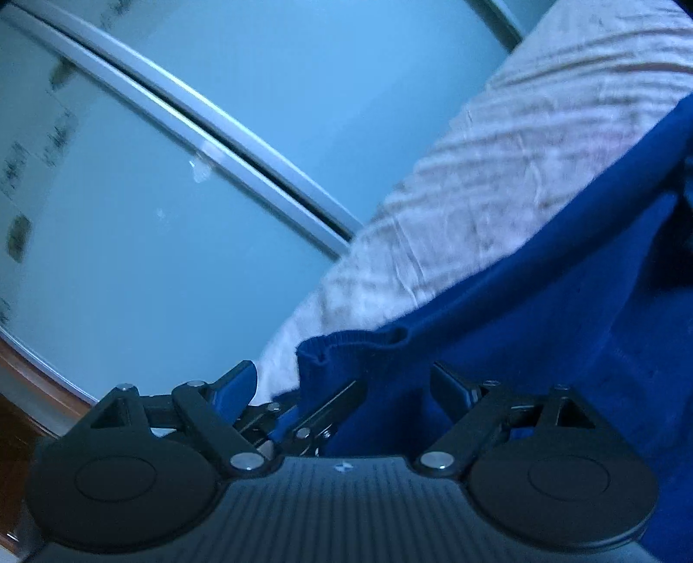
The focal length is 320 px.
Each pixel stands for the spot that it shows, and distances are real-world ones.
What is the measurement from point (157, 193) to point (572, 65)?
764 mm

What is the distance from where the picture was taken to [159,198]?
0.588 meters

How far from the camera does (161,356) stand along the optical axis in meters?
0.738

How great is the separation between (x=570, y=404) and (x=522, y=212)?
0.183 meters

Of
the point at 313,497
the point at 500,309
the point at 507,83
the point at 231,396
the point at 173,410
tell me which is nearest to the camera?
the point at 313,497

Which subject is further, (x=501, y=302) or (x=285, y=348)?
(x=285, y=348)

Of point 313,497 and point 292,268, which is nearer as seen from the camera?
point 313,497

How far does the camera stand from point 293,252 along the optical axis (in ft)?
2.371

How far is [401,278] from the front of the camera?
28.6 centimetres

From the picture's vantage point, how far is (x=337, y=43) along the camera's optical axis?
1.810 ft

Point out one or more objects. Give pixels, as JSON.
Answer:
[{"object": "blue garment", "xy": [542, 303]}]

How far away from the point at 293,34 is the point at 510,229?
62.9cm

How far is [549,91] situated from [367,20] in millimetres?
506

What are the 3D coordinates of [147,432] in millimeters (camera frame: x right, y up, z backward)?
(-45, -32, -58)

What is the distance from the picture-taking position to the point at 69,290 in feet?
1.942

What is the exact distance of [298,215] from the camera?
687 millimetres

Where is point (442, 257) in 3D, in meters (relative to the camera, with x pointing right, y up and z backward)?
(0.079, 0.028, -0.261)

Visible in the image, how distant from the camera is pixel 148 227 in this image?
605 millimetres
